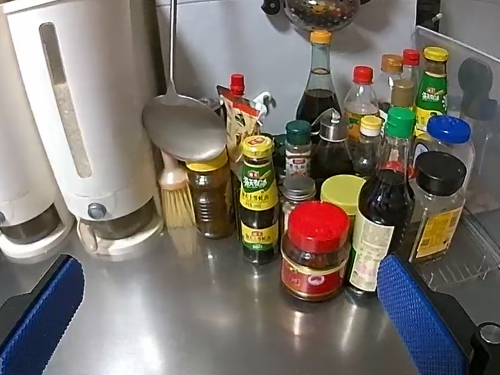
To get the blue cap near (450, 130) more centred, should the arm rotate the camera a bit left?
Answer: No
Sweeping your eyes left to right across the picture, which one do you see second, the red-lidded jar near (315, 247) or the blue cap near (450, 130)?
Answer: The blue cap
